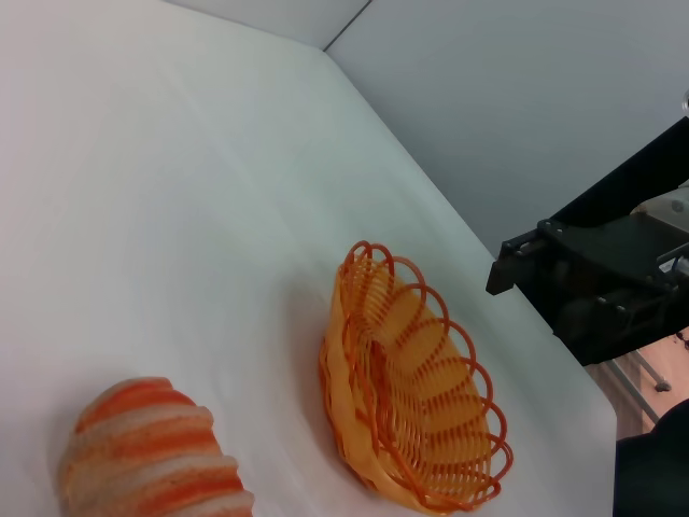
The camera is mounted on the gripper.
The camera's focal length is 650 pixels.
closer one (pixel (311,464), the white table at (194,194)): Pixel (311,464)
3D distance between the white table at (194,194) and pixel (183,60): 16.6 centimeters
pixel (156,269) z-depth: 33.7 centimeters
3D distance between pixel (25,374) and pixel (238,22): 52.0 centimeters
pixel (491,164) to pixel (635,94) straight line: 18.0 centimeters
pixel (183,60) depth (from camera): 52.1 centimeters
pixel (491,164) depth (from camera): 84.2 centimeters
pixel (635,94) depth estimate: 76.0 centimeters
